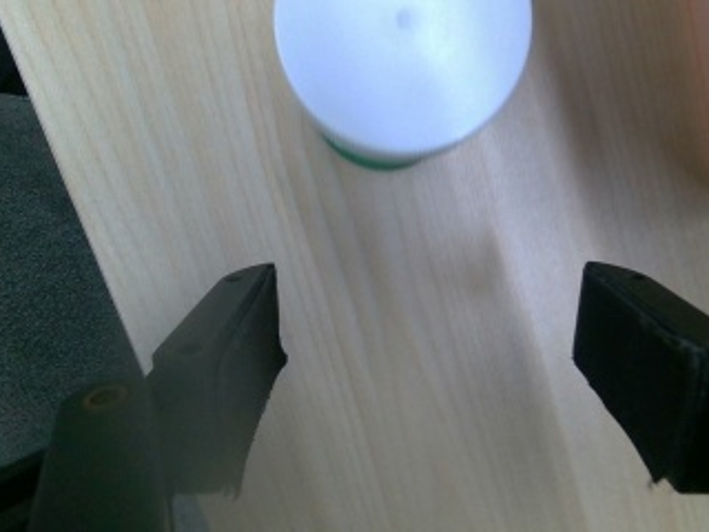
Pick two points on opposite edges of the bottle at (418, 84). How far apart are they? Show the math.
Physical size ~ 3.4 cm
Opposite edges: (291, 84), (515, 84)
Size in the image = 515 - 291 = 224 px
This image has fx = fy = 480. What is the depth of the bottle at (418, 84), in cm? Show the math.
Distance from the camera = focal length * physical size / size in the image = 480 * 3.4 / 224 = 7.3 cm
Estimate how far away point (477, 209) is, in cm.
13.4
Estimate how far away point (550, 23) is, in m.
0.127
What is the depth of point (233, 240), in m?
0.133
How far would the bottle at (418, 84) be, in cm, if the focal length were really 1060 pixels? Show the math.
Distance from the camera = focal length * physical size / size in the image = 1060 * 3.4 / 224 = 16.1 cm
